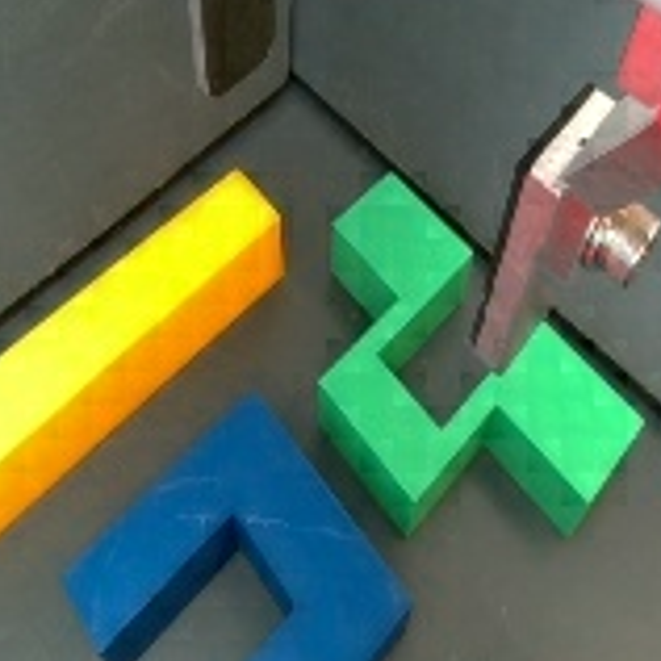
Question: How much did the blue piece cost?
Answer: Can't tell from the photo.

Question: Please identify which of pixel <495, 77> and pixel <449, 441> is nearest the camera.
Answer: pixel <449, 441>

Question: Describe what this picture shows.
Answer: Yellow, green and blue blocks lie on a dark grey surface beside dark walls, with part of a metallic and reddish gripper reaching in from the right.

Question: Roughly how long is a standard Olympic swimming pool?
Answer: It is 50 metres long.

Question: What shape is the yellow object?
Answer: It is a long, straight bar with flat sides.

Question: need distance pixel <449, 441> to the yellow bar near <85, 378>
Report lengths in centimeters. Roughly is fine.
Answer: 16cm

